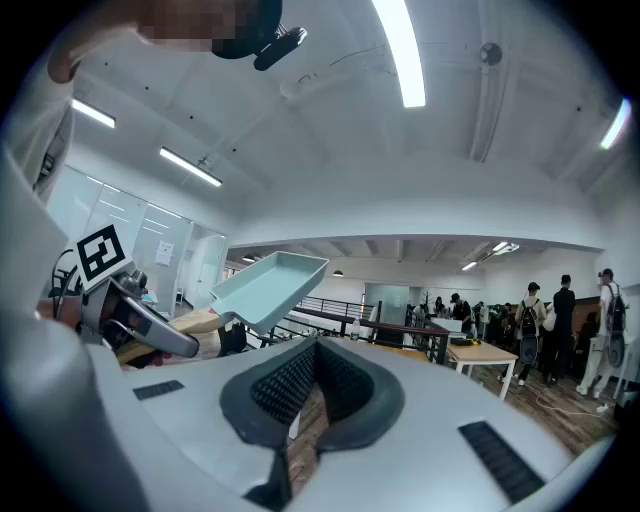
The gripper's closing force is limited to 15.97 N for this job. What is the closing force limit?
15.97 N
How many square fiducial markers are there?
There is one square fiducial marker.
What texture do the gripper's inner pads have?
They have a dark, mesh-like grid texture.
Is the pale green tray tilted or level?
Tilted
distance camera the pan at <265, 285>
0.32 metres
